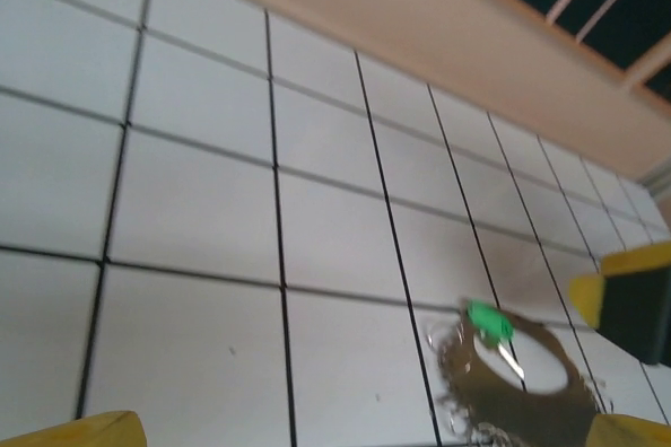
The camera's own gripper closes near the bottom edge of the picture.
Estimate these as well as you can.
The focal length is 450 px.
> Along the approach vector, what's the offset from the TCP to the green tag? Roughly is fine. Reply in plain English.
The forward distance from the fingertips along the gripper's axis to the green tag is 9 in.
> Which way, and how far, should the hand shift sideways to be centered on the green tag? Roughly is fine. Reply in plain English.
Seen from the wrist camera, the green tag is offset from the fingertips by 4 in right.
